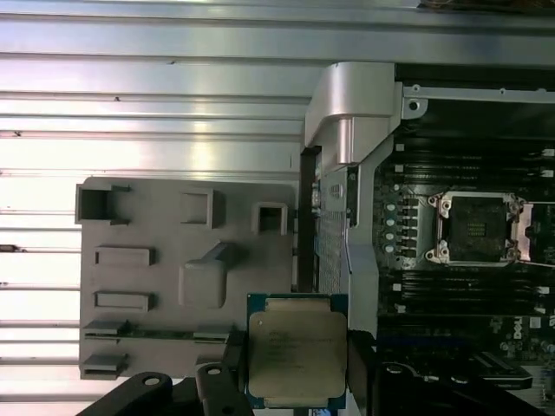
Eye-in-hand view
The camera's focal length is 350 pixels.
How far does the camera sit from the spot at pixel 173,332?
It's 13.8 in away.
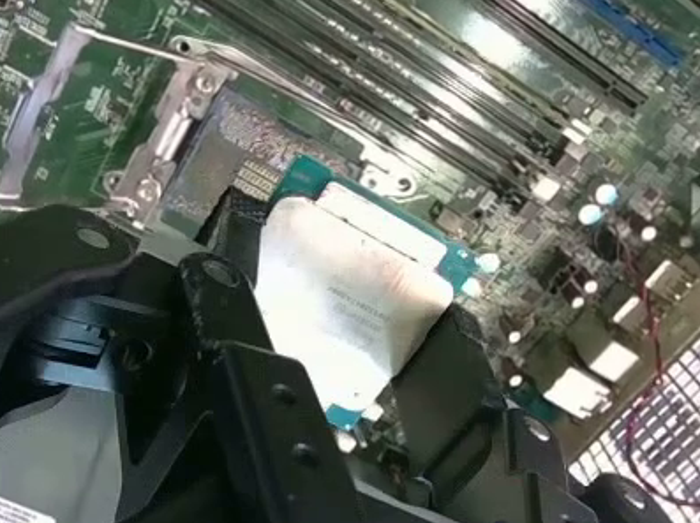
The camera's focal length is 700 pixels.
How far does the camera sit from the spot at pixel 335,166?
It's 10.4 in away.
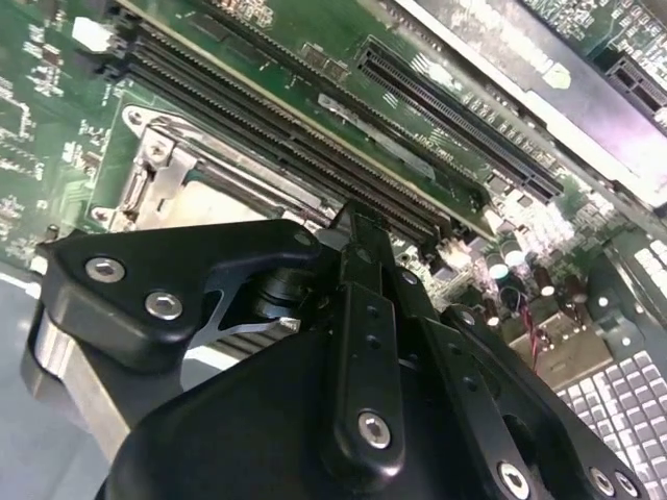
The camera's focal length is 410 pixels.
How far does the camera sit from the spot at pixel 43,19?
It's 5.4 in away.
